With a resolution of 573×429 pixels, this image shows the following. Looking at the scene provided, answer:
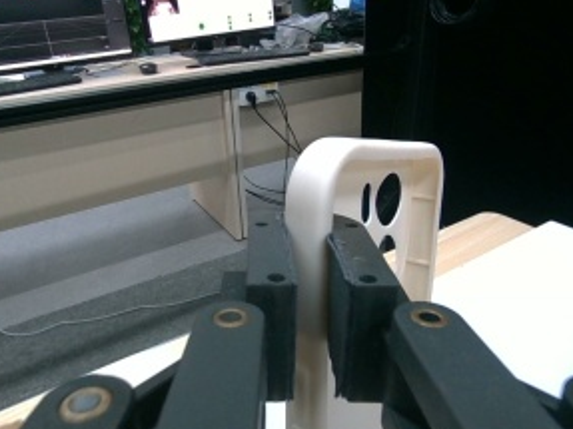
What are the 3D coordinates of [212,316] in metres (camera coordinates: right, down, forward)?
(-0.012, 0.017, 0.072)

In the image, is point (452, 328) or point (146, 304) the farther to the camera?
point (146, 304)

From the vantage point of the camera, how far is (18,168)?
1.396 m

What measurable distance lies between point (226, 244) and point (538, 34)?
1.394 metres

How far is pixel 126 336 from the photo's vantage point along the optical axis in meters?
1.479

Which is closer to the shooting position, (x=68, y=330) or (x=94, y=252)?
(x=68, y=330)

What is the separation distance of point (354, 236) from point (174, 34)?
6.385 ft

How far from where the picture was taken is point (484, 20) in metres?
1.216

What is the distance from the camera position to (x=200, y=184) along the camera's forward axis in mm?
2207

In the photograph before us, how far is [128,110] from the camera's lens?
5.005 ft

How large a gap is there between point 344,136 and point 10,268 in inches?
63.95

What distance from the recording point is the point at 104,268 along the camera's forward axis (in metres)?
1.856

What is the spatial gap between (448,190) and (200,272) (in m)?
1.010

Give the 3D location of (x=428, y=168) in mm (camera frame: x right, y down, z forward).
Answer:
(55, -18, 172)

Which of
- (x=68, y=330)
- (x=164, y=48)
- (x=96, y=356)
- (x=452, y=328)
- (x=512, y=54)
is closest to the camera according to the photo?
(x=452, y=328)

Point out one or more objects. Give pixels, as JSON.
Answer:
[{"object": "case", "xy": [364, 180]}]

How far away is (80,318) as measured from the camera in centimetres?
157.0

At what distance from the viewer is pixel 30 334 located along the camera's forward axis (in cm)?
150.1
